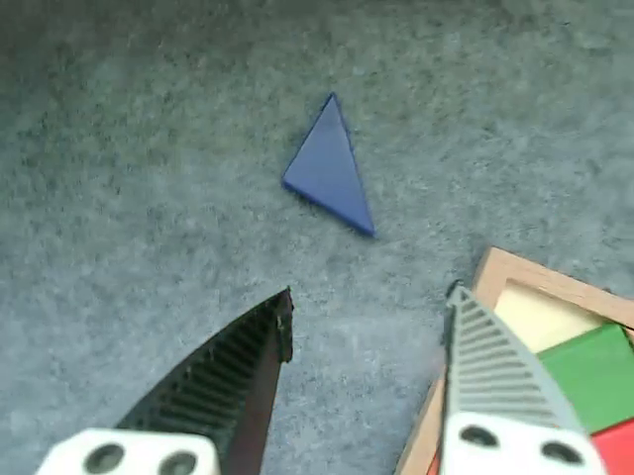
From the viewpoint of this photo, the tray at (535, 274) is 18.3 cm away.
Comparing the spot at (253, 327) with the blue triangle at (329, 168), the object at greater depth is the blue triangle at (329, 168).
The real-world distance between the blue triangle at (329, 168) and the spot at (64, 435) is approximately 17.2 cm.
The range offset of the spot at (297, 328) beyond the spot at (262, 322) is 8.4 cm.
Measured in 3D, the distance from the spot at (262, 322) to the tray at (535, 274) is 12.4 cm.
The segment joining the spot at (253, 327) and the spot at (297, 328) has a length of 8.8 cm.
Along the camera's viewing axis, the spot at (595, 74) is 19.4 cm out.
